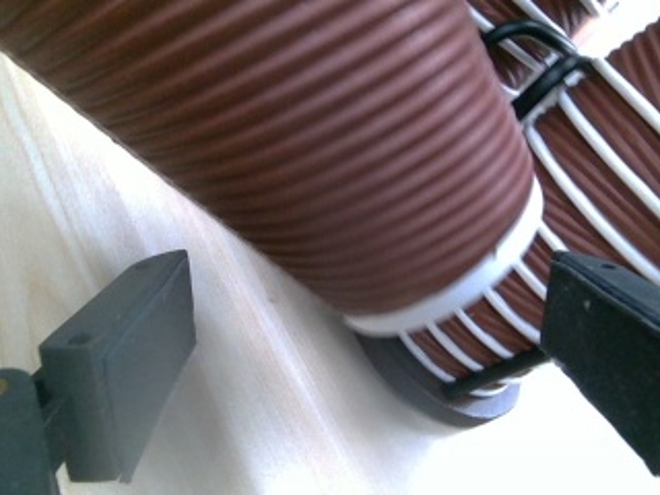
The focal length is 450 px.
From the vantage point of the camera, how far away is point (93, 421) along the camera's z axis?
0.065 m

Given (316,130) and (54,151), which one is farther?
(54,151)

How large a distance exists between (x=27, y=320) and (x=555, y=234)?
0.163 metres

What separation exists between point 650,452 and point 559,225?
0.093 meters

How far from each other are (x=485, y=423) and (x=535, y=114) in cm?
14.1

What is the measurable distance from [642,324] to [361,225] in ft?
0.152

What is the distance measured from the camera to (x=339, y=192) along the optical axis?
3.03 inches

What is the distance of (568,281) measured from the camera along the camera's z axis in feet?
0.283

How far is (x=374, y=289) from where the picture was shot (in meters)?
0.092

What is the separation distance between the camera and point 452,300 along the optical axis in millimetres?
92

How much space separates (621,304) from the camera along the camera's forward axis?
0.238 ft

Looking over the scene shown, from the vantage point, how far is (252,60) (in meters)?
0.064

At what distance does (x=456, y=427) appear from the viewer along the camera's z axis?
0.651 feet

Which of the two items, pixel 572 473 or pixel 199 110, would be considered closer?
pixel 199 110

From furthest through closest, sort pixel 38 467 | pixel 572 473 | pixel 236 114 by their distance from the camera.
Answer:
1. pixel 572 473
2. pixel 236 114
3. pixel 38 467

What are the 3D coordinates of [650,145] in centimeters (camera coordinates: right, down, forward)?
(9.3, -3.0, 12.9)

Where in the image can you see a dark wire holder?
[430,392]

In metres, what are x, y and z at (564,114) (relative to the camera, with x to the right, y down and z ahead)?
(0.080, -0.046, 0.153)
